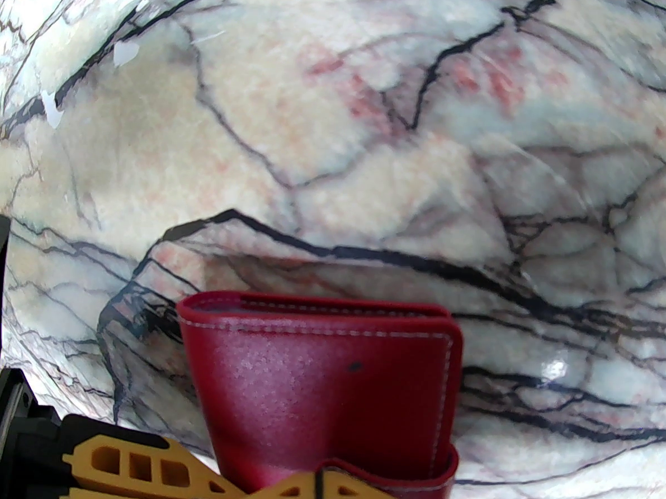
The card holder located at (329, 386) - up or down from the gripper axis in the wrist image?
up
